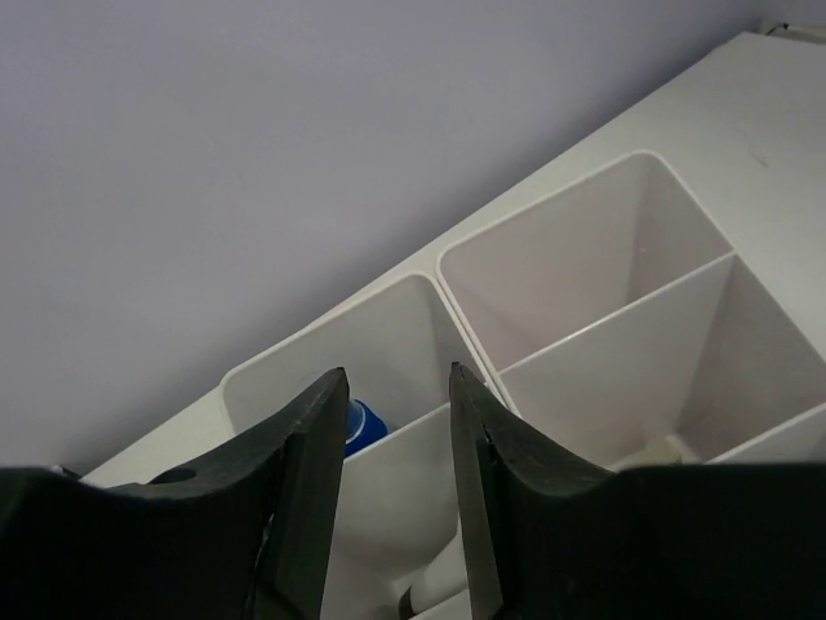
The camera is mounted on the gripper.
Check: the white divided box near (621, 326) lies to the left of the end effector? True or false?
False

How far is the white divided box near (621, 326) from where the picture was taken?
Approximately 0.174 m

